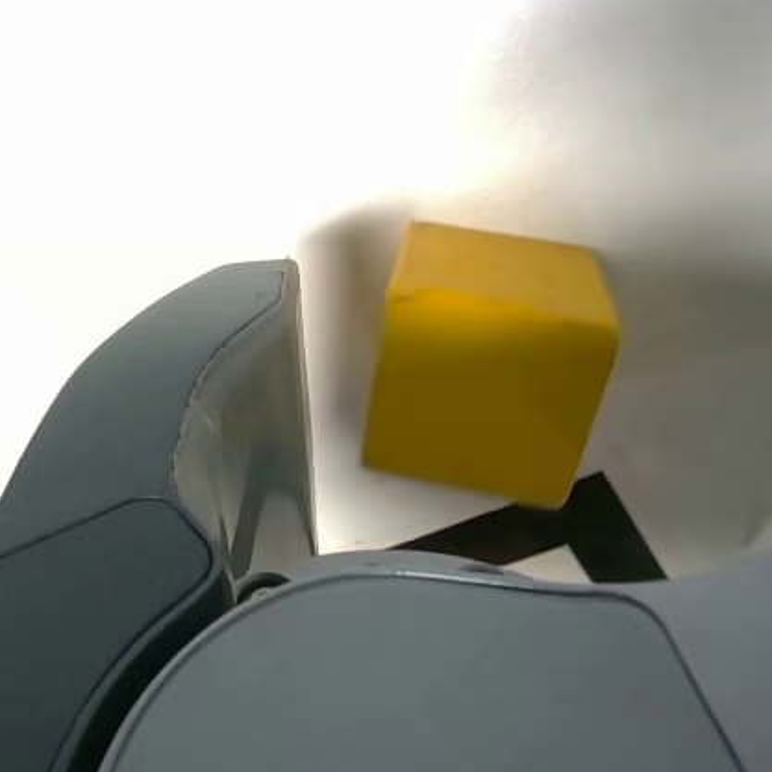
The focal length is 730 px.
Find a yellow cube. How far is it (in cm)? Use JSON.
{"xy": [491, 363], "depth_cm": 12.5}
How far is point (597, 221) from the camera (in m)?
0.151
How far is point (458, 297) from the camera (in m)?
0.122
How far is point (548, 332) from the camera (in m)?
0.121
